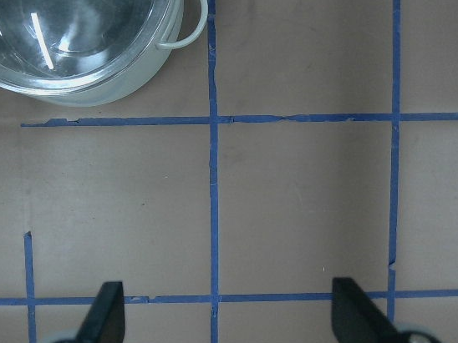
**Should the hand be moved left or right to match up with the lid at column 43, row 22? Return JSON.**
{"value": "left"}

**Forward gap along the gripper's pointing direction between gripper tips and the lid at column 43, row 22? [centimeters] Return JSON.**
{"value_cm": 27.7}

